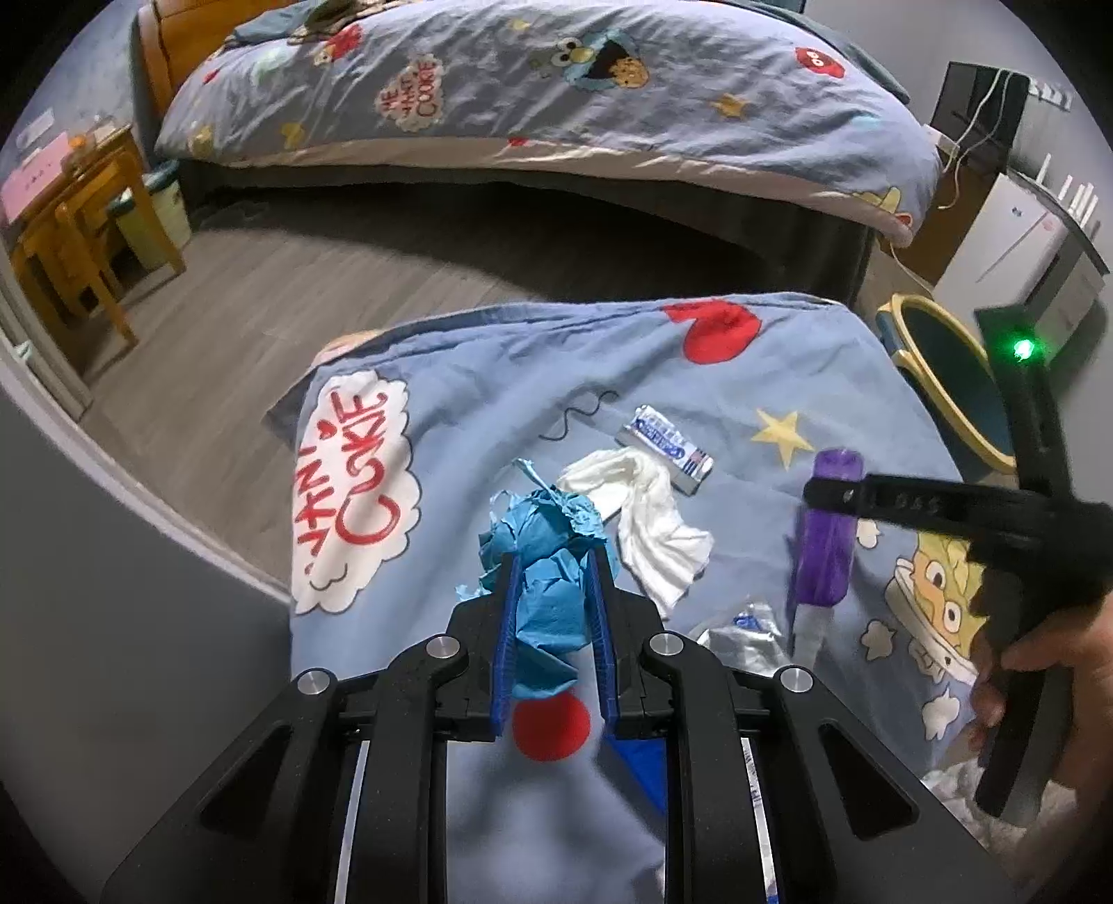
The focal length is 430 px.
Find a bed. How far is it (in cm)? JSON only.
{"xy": [557, 91], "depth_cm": 45.9}
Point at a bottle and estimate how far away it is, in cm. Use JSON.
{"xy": [825, 557], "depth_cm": 19.3}
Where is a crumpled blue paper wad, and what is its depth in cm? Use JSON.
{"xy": [543, 522], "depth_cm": 13.0}
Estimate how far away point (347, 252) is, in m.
0.726
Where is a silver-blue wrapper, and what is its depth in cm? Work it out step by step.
Pixel: (668, 446)
Edge pixels: (631, 419), (703, 480)
Apparent span = √((703 − 631)² + (480 − 419)²) = 94 px
Physical span ≈ 5.7 cm
Depth = focal length × physical span / apparent span = 430 × 5.7 / 94 = 26.1 cm
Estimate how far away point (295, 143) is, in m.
0.625
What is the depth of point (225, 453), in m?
0.481
